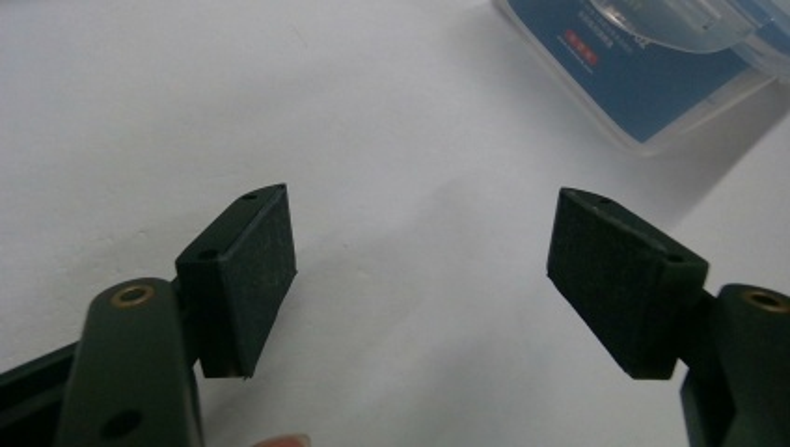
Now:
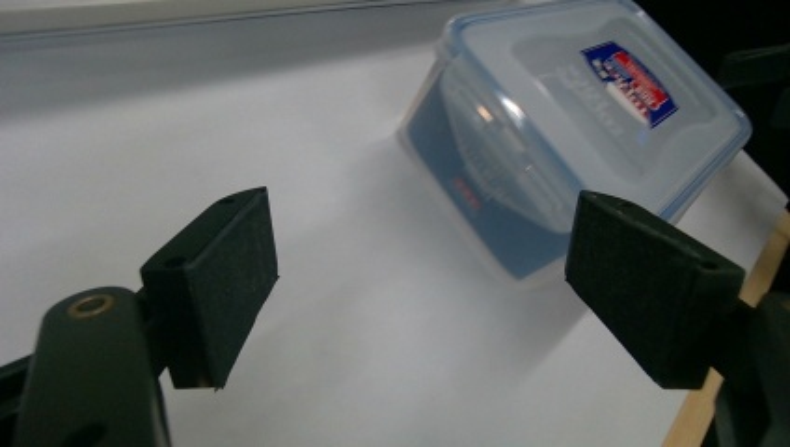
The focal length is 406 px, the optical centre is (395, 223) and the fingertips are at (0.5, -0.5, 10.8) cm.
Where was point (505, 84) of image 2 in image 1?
out of view
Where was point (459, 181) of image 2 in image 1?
[571, 34]
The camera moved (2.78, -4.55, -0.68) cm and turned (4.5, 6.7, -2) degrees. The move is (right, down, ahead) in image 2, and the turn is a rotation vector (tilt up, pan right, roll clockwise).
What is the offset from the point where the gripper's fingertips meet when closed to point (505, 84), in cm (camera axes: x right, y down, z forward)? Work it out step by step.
In image 1: out of view, so can't triangulate
Depth ≈ 16.8 cm
Right of the camera = (x − centre x) × depth ÷ focal length = (505 − 395) × 16.8 ÷ 406 = 4.6 cm
Down from the camera = (y − centre y) × depth ÷ focal length = (84 − 223) × 16.8 ÷ 406 = -5.8 cm
Offset = (right, down, depth) − fingertips = (4.6, -5.8, 16.8) − (0.5, -0.5, 10.8) = (4.1, -5.3, 6.0) cm
Is that point where the fingertips would close? no
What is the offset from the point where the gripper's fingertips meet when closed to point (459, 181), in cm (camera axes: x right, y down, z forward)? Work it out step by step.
In image 1: (571, 34)
Lens distortion: small
With the camera's turn undone = (571, 34) rotated by (-4.5, -6.7, 2) degrees = (518, 83)
Disparity in y = 83 − 181 = -98 px
Pixels from centre = 83 − 223 = -140 px
Depth = (focal length × move down − pixels from centre × move ahead) ÷ disparity = (406 × (-4.55) − (-140) × (-0.68)) ÷ (-98) = (-1847.3 − 95.2) ÷ (-98) = -1942.5 ÷ (-98) = 19.8 cm
Right of the camera = (x − centre x) × depth ÷ focal length = (459 − 395) × 19.8 ÷ 406 = 3.1 cm
Down from the camera = (y − centre y) × depth ÷ focal length = (181 − 223) × 19.8 ÷ 406 = -2.0 cm
Offset = (right, down, depth) − fingertips = (3.1, -2.0, 19.8) − (0.5, -0.5, 10.8) = (2.6, -1.5, 9.0) cm
Is that point where the fingertips would close? no
